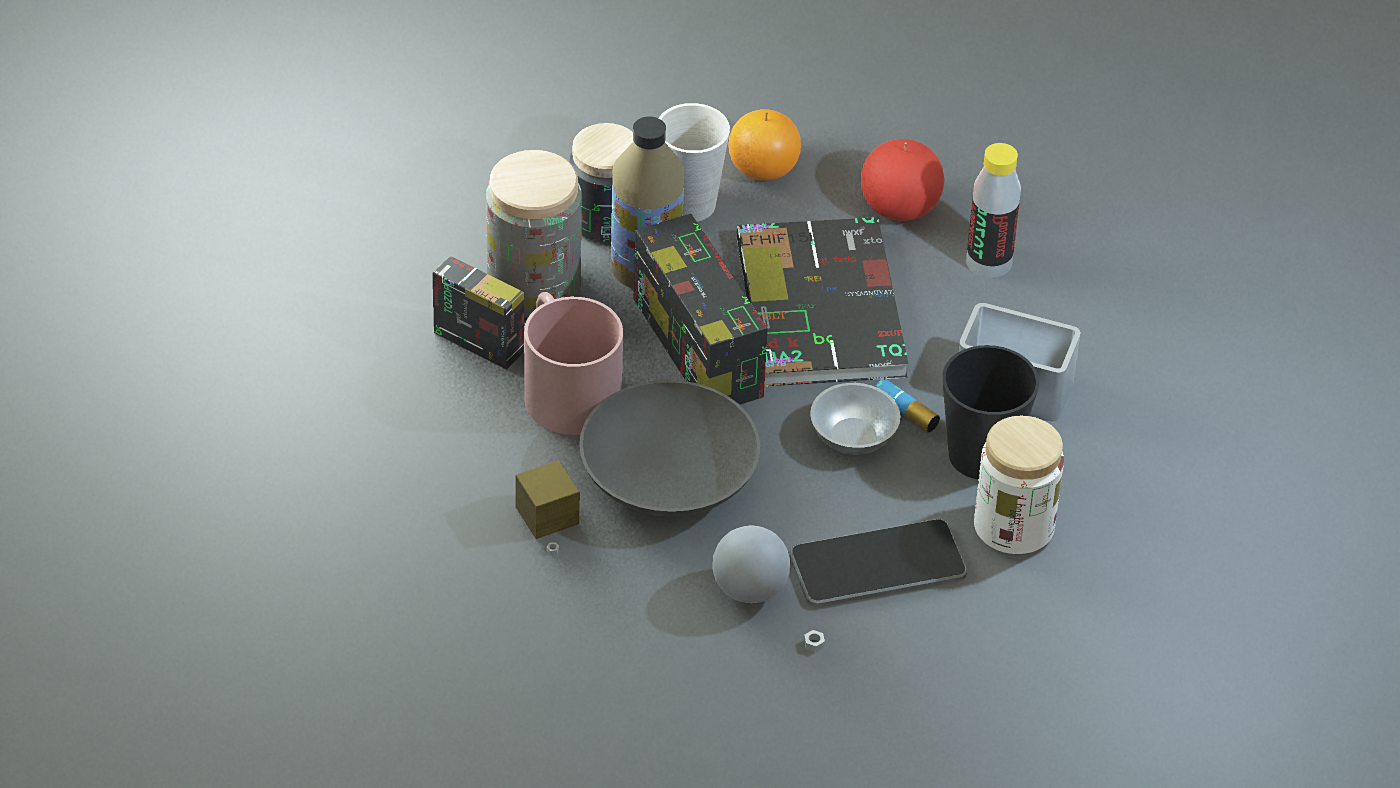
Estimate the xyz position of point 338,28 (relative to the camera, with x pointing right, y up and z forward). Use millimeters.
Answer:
(-357, 361, 3960)

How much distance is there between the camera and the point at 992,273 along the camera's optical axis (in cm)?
373.6

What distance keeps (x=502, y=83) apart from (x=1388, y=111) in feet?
2.84

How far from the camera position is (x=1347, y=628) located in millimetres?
3450

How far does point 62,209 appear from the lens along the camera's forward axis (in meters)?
3.77

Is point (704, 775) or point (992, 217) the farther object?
point (992, 217)

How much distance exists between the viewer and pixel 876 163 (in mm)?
3751

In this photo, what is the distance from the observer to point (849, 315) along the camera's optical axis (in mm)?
3674

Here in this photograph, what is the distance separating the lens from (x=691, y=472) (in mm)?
3550

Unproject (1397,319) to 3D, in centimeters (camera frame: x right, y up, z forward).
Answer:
(64.7, 6.9, 371.6)

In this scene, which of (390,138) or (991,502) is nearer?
(991,502)

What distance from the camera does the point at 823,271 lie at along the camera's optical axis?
12.184ft

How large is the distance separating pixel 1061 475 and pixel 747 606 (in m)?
0.29

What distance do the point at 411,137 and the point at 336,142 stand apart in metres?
0.07

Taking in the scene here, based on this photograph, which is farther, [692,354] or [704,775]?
[692,354]

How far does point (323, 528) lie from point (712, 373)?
37.3 cm

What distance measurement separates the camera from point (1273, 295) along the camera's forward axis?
147.00 inches
